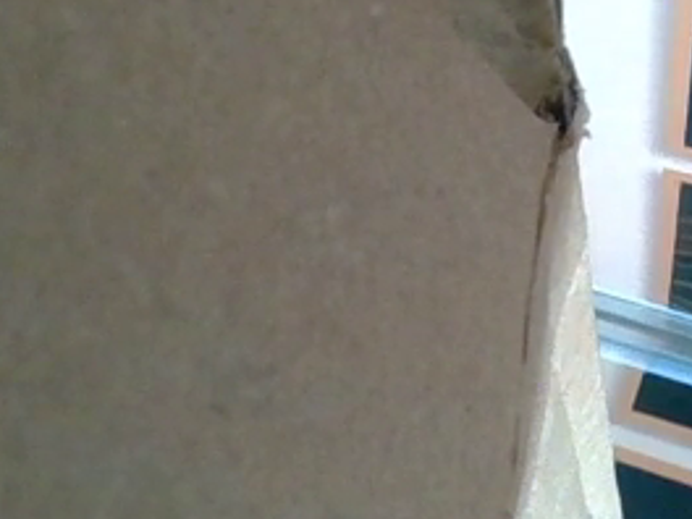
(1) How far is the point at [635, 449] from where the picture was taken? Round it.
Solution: 80 cm.
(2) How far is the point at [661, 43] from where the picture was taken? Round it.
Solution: 50 cm.
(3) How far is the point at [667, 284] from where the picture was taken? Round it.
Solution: 76 cm.
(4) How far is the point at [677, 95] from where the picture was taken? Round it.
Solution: 54 cm.
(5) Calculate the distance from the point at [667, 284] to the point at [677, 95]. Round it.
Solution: 26 cm.
